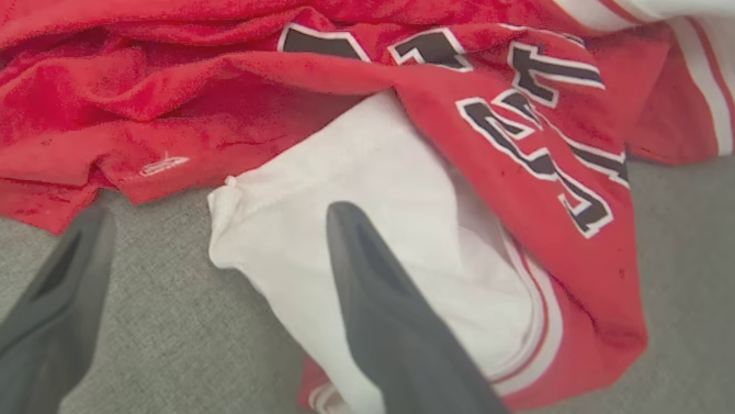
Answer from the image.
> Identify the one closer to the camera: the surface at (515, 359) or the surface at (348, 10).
surface at (515, 359)
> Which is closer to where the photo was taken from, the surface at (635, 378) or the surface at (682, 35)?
surface at (635, 378)
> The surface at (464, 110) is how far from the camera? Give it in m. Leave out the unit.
0.204
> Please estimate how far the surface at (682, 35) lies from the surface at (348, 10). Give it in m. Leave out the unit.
0.152
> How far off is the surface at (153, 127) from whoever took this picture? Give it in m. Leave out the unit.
0.190
